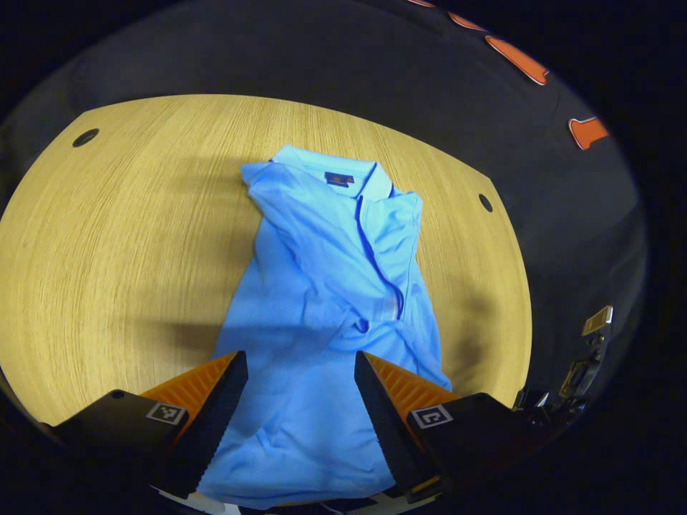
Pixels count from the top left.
- the round wooden table at pixel (117, 237)/the spot at pixel (293, 164) closer to camera: The round wooden table at pixel (117, 237).
- direct distance the spot at pixel (451, 168)–the round wooden table at pixel (117, 237): 23.1 inches.
- estimated depth of the blue polo shirt at pixel (325, 286): 8.2 inches.
- the spot at pixel (352, 337) depth (from camera): 7.9 inches.
- straight-line distance the spot at pixel (154, 338) to the blue polo shirt at pixel (325, 286): 6.7 inches.
- the spot at pixel (293, 179) to the spot at pixel (480, 172) straight line: 20.8 inches.
- farther one between the spot at pixel (171, 239) and the spot at pixel (480, 172): The spot at pixel (480, 172).
- measured depth of the spot at pixel (293, 179): 9.4 inches.
